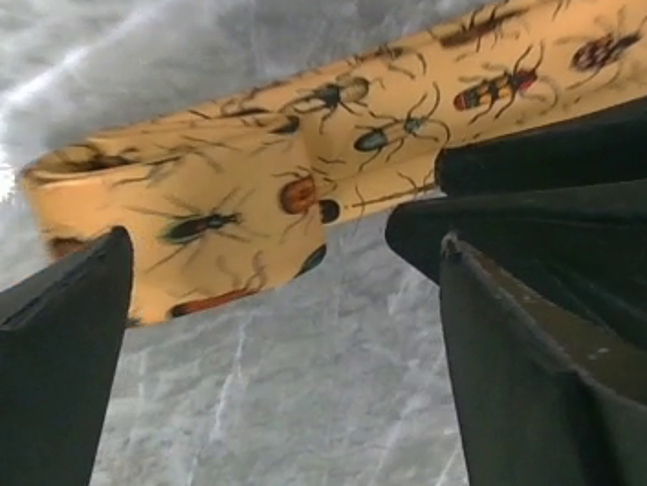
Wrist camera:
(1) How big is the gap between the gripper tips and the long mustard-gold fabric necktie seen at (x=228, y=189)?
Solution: Approximately 1.7 inches.
